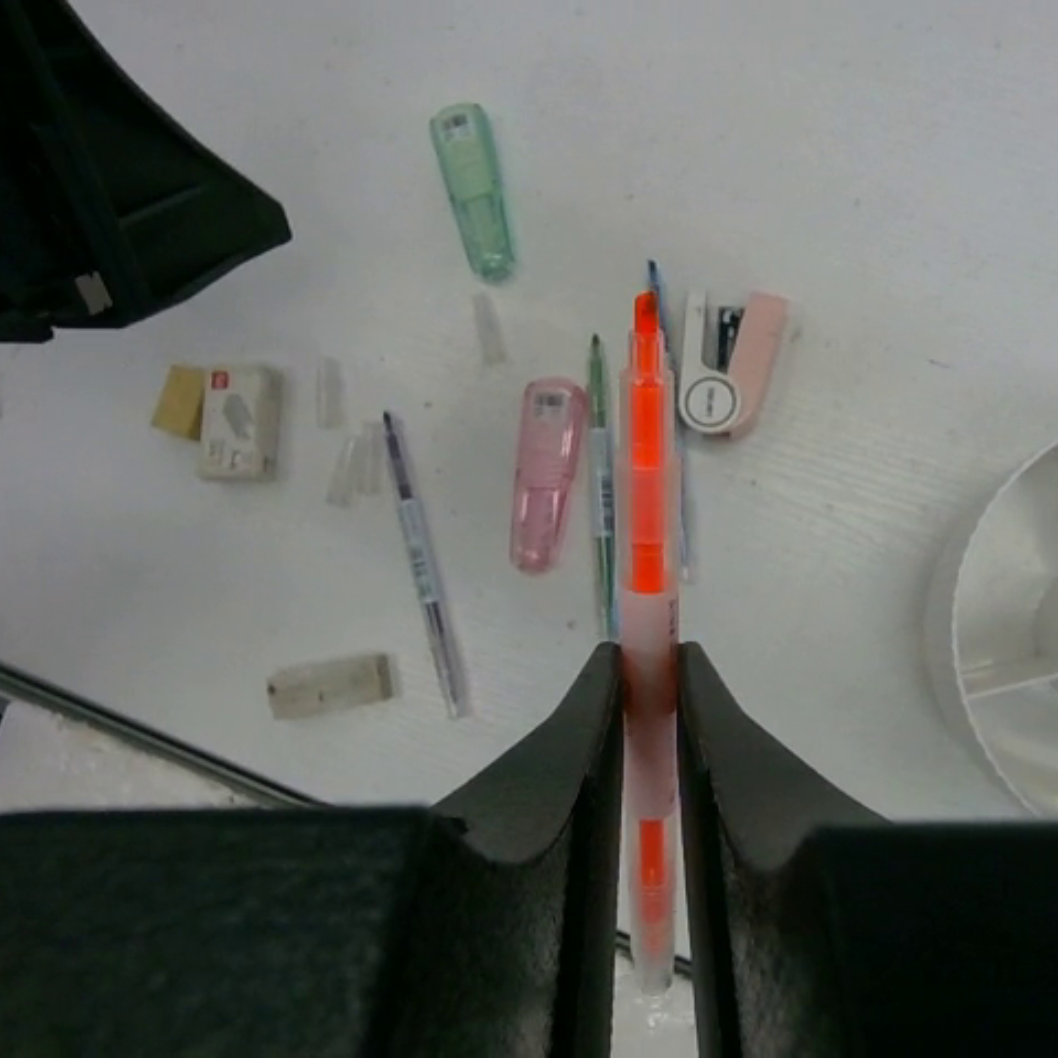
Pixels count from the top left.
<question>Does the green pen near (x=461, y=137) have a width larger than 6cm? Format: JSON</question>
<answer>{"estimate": false}</answer>
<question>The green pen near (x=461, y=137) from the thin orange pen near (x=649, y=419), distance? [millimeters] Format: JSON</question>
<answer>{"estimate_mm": 329}</answer>
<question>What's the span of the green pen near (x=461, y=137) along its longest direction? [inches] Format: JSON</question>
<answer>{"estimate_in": 3.4}</answer>
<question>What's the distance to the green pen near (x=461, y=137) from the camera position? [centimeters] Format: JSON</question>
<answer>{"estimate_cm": 39.9}</answer>
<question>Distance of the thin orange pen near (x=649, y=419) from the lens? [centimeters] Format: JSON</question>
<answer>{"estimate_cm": 13.1}</answer>
